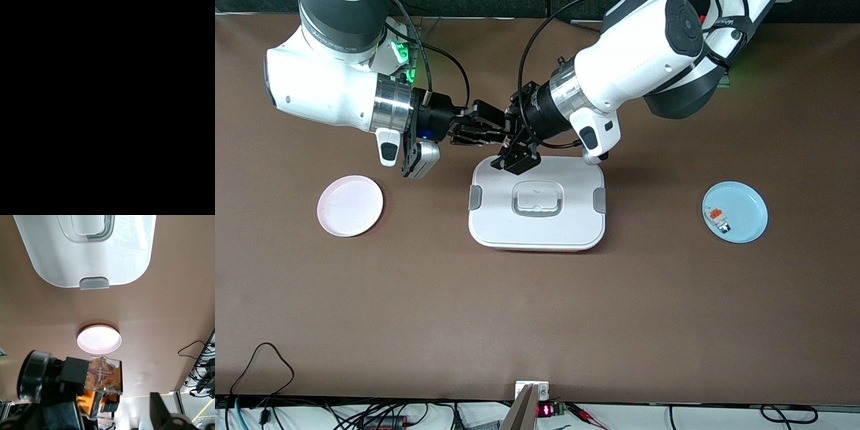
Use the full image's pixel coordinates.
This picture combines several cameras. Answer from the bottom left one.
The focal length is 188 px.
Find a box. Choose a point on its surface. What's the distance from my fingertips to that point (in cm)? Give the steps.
Where the fingertips would meet: at (100, 398), depth ≈ 16.4 cm
Box: at (84, 246), depth ≈ 34.2 cm
Forward = object depth - fingertip depth = 34.2 - 16.4 = 17.8 cm
Right of the fingertips ≈ -4.0 cm
Down from the fingertips ≈ -21.2 cm
Total distance = √(forward² + right² + down²) = √(17.8² + (-4.0)² + (-21.2)²) = 28.0 cm
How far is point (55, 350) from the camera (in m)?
0.834
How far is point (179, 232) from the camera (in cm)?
48.6
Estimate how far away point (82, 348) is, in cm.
80.1
